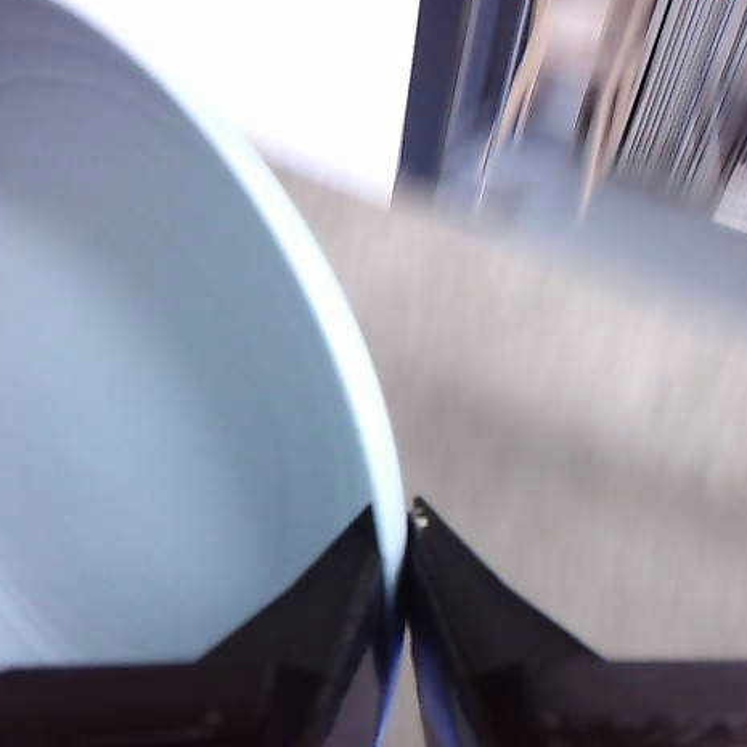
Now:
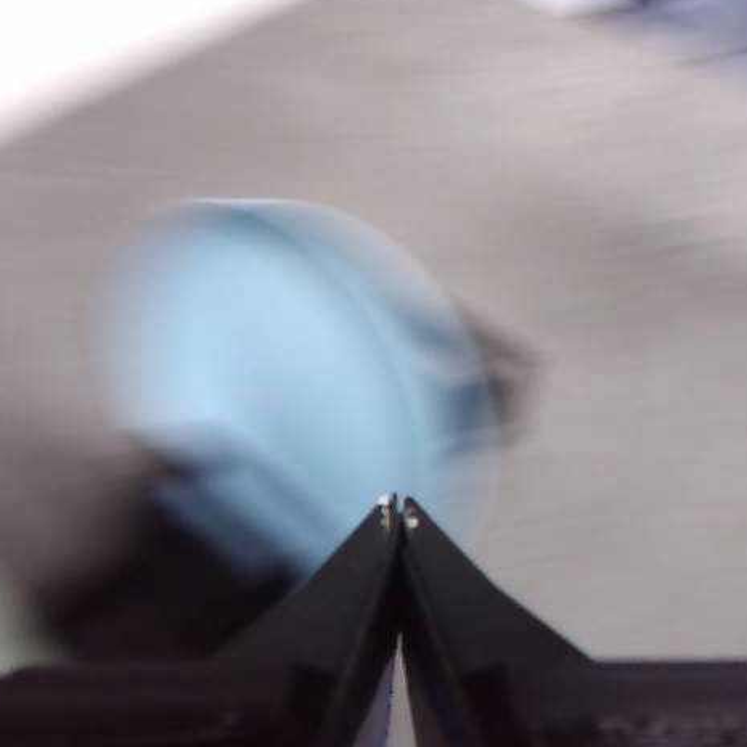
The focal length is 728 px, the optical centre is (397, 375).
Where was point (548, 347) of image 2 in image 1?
hidden
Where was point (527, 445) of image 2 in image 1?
hidden
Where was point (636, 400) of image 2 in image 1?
hidden
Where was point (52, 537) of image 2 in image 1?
out of view
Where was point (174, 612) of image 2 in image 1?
out of view
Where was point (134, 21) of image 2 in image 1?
out of view
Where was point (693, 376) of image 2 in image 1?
hidden
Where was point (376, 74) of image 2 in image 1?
hidden
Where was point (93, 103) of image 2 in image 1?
out of view
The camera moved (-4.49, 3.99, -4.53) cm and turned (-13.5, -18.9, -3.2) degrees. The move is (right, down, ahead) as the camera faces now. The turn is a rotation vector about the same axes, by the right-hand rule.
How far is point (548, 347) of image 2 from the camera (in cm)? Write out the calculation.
In image 1: hidden, so can't triangulate
Depth ≈ 52.1 cm
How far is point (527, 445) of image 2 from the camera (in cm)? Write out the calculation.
In image 1: hidden, so can't triangulate
Depth ≈ 46.8 cm
